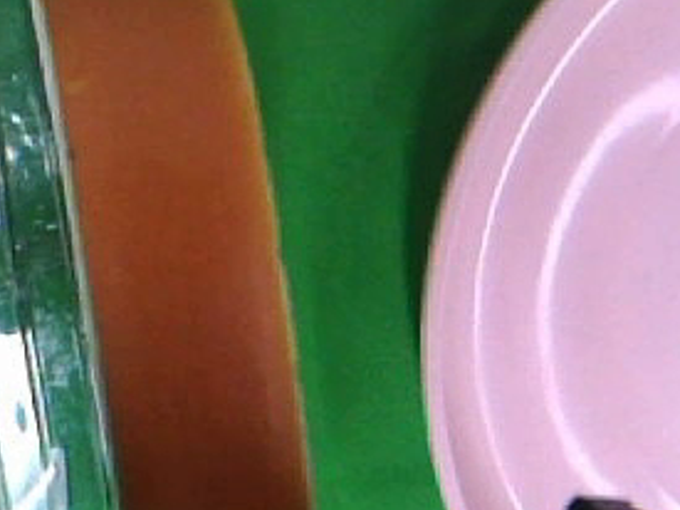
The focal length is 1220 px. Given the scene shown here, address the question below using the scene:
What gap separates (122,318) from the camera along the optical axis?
11.1cm

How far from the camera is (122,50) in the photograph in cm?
11.5

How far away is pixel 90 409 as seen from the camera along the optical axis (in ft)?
0.811

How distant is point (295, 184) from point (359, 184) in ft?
0.044

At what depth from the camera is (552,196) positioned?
249mm

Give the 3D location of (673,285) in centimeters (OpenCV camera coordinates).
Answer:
(6.8, 0.6, 25.8)

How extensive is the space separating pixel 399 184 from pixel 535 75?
0.120ft

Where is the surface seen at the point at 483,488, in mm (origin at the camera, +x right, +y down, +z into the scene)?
(28, 46, 244)

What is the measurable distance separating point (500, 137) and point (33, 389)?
10.5 centimetres

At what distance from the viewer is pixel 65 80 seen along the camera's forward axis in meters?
0.113

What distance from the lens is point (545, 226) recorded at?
0.250 m

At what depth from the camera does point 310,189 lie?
0.820 ft

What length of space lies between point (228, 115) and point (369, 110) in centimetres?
13.6

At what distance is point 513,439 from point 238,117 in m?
0.151

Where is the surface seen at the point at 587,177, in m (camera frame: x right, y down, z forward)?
(0.049, -0.015, 0.250)

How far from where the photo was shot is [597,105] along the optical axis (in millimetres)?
247

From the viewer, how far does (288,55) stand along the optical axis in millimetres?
245

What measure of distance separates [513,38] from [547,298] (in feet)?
0.174
